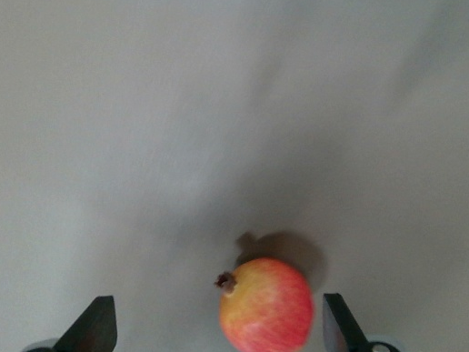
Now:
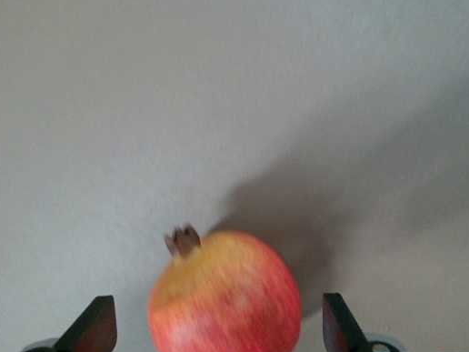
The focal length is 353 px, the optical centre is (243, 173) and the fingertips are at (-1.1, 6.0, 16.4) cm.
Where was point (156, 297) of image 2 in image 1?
[223, 322]
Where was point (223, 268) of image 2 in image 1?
[255, 297]
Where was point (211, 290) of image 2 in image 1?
[253, 311]
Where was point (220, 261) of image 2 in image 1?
[252, 292]
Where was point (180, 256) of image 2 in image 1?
[227, 293]
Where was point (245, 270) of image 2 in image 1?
[269, 293]
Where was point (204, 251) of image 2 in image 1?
[241, 287]
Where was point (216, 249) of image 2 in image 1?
[248, 284]
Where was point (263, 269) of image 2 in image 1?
[279, 287]
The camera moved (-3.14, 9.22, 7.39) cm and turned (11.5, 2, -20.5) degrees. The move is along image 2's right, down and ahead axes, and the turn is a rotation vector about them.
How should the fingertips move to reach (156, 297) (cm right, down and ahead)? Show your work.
Match in image 1: (223, 322)
Lens distortion: small
With the camera's turn undone = (223, 322) rotated by (-11.5, -2, 20.5) degrees = (137, 392)
Parallax in y = 392 − 297 = 95 px
Pixels from centre = 392 − 173 = 219 px
Depth = (focal length × move down − pixels from centre × move ahead) ÷ parallax = (353 × 9.22 − 219 × 7.39) ÷ 95 = (3254.66 − 1618.41) ÷ 95 = 1636.25 ÷ 95 = 17.2 cm
Right of the camera = (x − centre x) × depth ÷ focal length = (156 − 243) × 17.2 ÷ 353 = -4.2 cm
Down from the camera = (y − centre y) × depth ÷ focal length = (297 − 173) × 17.2 ÷ 353 = 6.0 cm
Offset = (right, down, depth) − fingertips = (-4.2, 6.0, 17.2) − (-1.1, 6.0, 16.4) = (-3.1, 0.0, 0.8) cm
Would closing now pinch that exact spot? maybe
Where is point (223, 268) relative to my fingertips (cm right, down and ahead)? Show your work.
Match in image 1: (255, 297)
Lens distortion: small
With the camera's turn undone = (255, 297) rotated by (-11.5, -2, 20.5) degrees = (181, 376)
Parallax in y = 376 − 268 = 108 px
Pixels from centre = 376 − 173 = 203 px
Depth = (focal length × move down − pixels from centre × move ahead) ÷ parallax = (353 × 9.22 − 203 × 7.39) ÷ 108 = (3254.66 − 1500.17) ÷ 108 = 1754.49 ÷ 108 = 16.2 cm
Right of the camera = (x − centre x) × depth ÷ focal length = (223 − 243) × 16.2 ÷ 353 = -0.9 cm
Down from the camera = (y − centre y) × depth ÷ focal length = (268 − 173) × 16.2 ÷ 353 = 4.4 cm
Offset = (right, down, depth) − fingertips = (-0.9, 4.4, 16.2) − (-1.1, 6.0, 16.4) = (0.2, -1.6, -0.2) cm
Would closing now pinch that exact spot? maybe
